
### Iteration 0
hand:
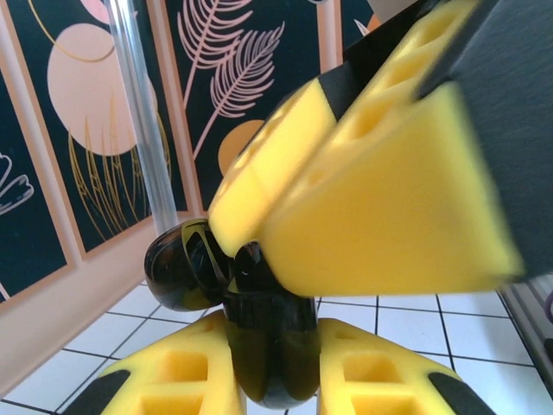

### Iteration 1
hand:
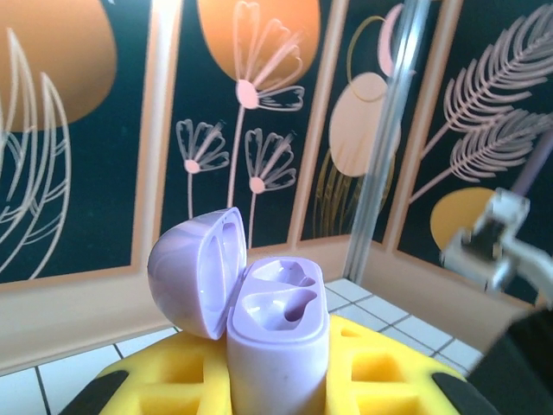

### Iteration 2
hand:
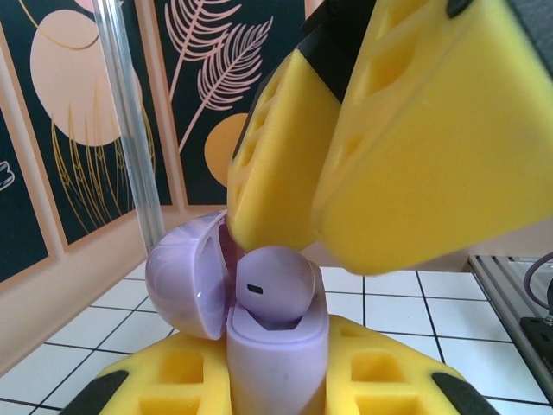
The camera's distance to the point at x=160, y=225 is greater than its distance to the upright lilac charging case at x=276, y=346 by 795 mm.
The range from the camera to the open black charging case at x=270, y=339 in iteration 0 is 68 mm.
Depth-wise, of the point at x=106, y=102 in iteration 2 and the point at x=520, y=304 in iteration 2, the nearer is the point at x=520, y=304 in iteration 2.
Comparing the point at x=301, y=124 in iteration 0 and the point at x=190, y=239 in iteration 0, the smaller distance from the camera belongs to the point at x=190, y=239 in iteration 0.
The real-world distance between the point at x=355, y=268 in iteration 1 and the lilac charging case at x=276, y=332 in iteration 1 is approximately 944 mm.
